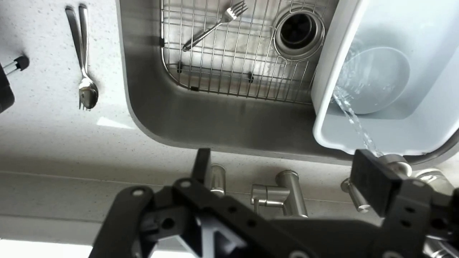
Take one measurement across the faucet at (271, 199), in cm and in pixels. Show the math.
Real span ≈ 10.7 cm
Opposite edges: (252, 204), (301, 192)
Span in the image = sqrt((301 - 252)^2 + (204 - 192)^2) = 50 px
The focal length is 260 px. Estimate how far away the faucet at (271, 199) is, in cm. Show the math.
Depth = focal length * real span / span in the image = 260 * 10.7 / 50 = 55.6 cm
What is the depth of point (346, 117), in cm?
67.6
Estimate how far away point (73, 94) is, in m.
0.47
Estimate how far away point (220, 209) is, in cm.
9.2
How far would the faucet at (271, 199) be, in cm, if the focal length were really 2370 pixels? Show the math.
Depth = focal length * real span / span in the image = 2370 * 10.7 / 50 = 507.2 cm
